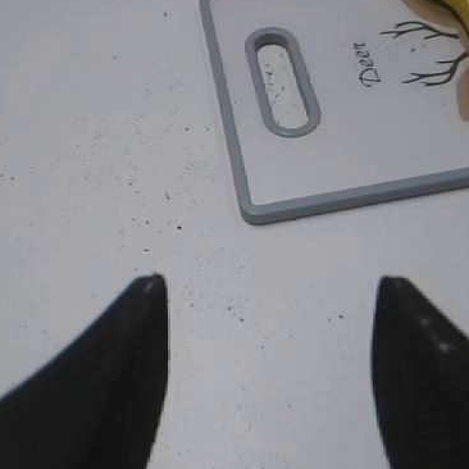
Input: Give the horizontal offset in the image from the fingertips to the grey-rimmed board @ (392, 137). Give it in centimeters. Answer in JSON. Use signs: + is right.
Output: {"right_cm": 9}
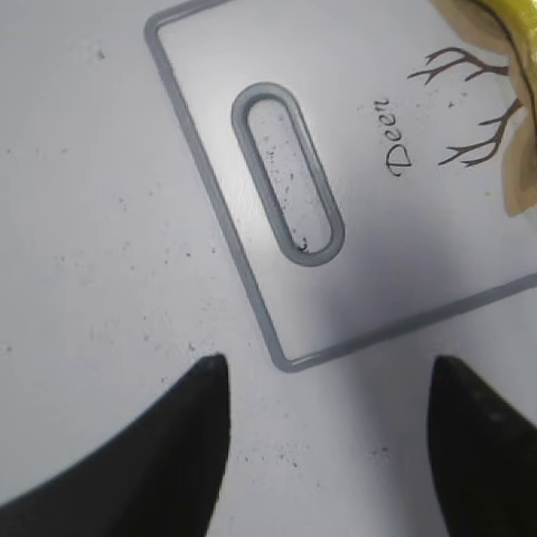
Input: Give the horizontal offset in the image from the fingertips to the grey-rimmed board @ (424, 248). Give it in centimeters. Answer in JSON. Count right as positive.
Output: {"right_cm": 6}
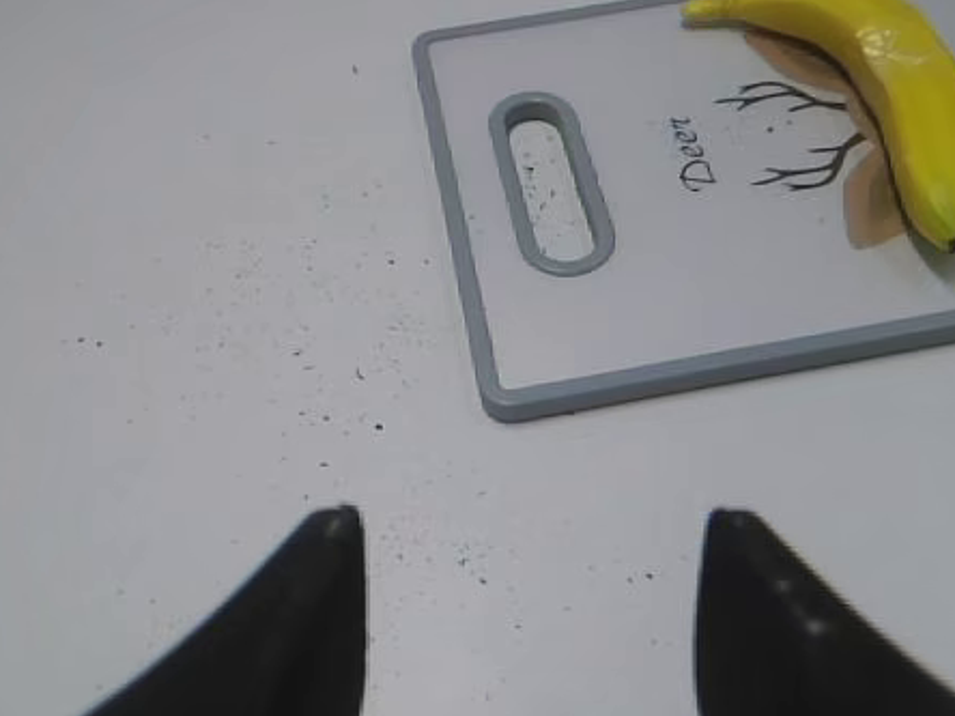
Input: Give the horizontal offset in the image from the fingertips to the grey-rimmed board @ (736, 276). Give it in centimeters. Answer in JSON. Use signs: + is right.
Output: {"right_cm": 9}
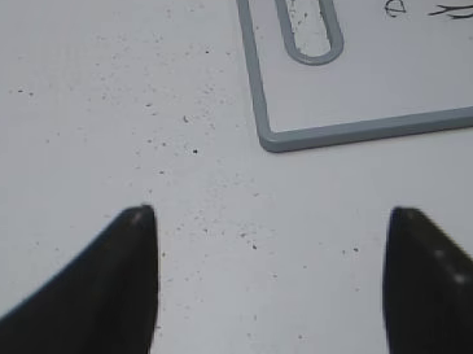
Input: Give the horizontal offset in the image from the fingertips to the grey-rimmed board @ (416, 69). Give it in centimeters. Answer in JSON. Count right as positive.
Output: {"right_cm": 10}
